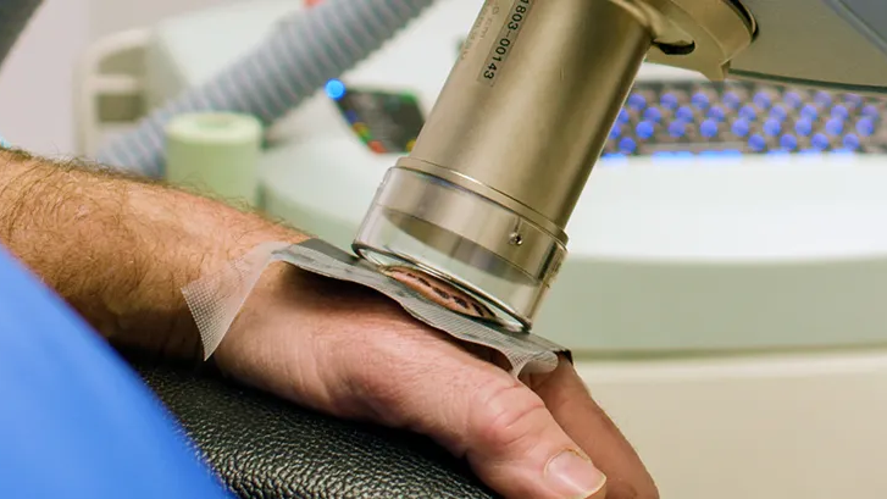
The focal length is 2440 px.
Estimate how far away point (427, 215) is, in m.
0.704
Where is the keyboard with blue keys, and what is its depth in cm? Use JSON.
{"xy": [763, 122], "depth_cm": 134.1}
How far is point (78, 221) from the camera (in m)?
0.892
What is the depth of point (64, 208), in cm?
89.5
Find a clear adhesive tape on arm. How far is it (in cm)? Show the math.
Pixel: (345, 267)
Edges: (186, 287), (565, 351)
Span in the image = sqrt((565 - 186)^2 + (351 - 287)^2) = 384 px
Actual span ≈ 12.5 cm
Distance = focal length * actual span / span in the image = 2440 * 12.5 / 384 = 79.4 cm
